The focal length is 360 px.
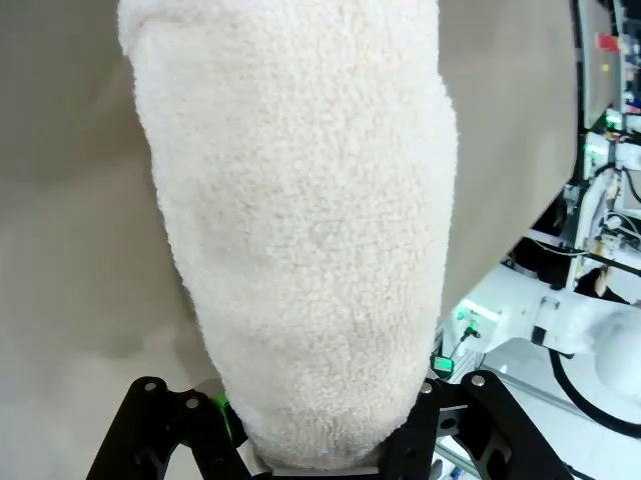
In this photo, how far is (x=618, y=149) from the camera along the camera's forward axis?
1137 mm

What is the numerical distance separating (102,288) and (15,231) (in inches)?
1.71

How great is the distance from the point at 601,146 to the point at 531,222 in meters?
1.273

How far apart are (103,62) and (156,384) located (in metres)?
0.113

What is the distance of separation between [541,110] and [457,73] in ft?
0.756

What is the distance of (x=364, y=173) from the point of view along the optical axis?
0.060 meters

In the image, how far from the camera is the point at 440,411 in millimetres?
97

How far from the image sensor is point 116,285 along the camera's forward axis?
0.434ft

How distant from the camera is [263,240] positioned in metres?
0.063

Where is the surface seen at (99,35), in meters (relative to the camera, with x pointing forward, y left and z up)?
(0.098, 0.079, 0.076)

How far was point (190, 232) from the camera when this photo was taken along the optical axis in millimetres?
67

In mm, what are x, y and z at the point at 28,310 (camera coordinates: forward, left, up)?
(108, 115, -26)

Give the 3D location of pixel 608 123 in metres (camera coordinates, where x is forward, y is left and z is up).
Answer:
(1.531, -1.663, 0.705)

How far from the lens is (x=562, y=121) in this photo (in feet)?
1.496

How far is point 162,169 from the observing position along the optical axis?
0.064 metres

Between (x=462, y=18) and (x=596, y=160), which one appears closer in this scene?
(x=462, y=18)

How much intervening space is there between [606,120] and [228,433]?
7.600 ft

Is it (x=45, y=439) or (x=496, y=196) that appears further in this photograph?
(x=496, y=196)

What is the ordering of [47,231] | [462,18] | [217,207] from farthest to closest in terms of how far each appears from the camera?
1. [462,18]
2. [47,231]
3. [217,207]

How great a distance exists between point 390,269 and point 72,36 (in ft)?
0.427

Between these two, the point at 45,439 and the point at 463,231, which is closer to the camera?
the point at 45,439

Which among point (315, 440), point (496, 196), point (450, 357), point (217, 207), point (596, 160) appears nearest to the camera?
point (217, 207)

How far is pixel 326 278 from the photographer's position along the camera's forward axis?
0.066 m
